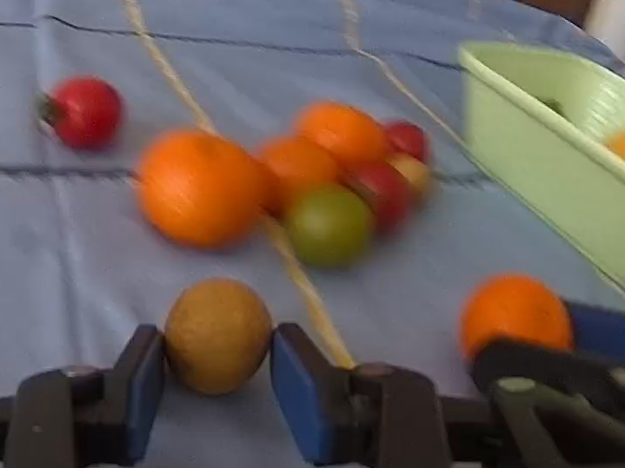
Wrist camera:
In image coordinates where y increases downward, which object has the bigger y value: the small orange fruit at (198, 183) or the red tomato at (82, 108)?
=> the small orange fruit
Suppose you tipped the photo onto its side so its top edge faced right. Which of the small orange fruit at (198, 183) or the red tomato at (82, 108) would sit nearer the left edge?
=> the small orange fruit
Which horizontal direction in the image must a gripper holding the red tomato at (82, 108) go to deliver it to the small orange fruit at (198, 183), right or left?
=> right
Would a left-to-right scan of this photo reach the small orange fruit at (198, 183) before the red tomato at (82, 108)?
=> no
